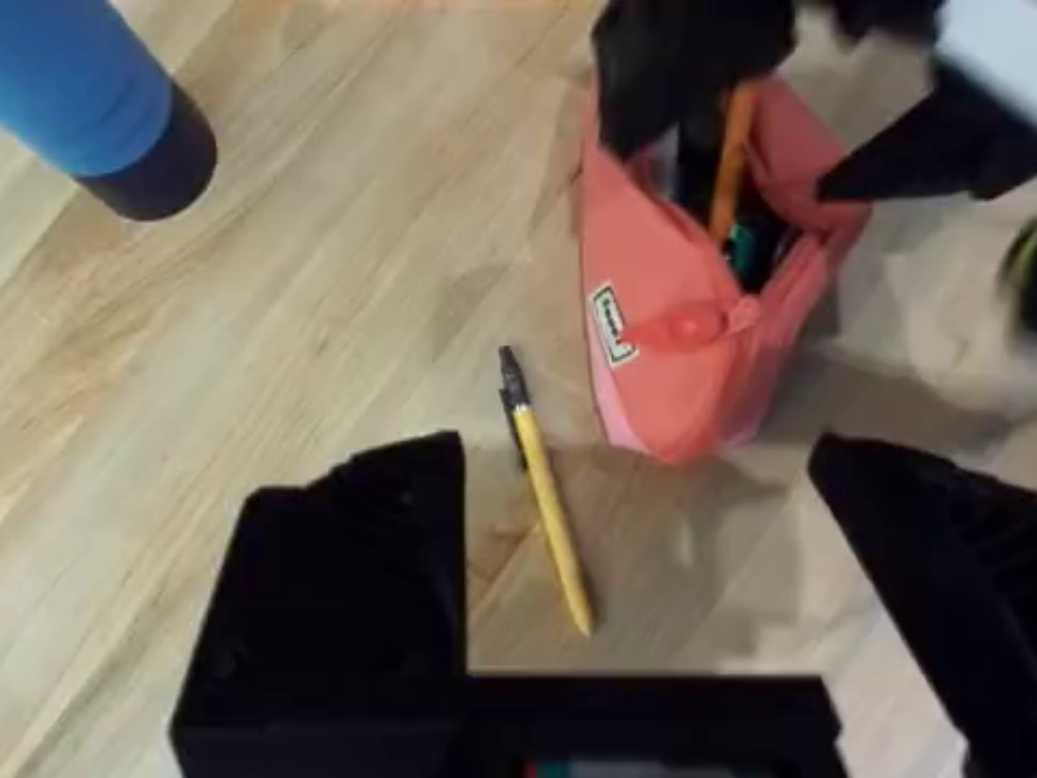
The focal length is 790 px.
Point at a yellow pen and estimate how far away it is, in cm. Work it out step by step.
Pixel: (517, 392)
Edges: (501, 349), (590, 634)
Span in pixels = sqrt((590 - 501)^2 + (634 - 349)^2) = 299 px
Real span ≈ 14.7 cm
Distance = focal length * real span / span in pixels = 790 * 14.7 / 299 = 38.8 cm
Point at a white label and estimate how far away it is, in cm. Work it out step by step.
Pixel: (623, 353)
Edges: (597, 289), (624, 362)
Span in pixels = sqrt((624 - 597)^2 + (362 - 289)^2) = 78 px
Real span ≈ 3.7 cm
Distance = focal length * real span / span in pixels = 790 * 3.7 / 78 = 37.5 cm
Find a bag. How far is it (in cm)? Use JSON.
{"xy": [690, 338], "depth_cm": 32.0}
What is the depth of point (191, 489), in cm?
41.3
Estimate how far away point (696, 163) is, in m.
0.35
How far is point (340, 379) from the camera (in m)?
0.42
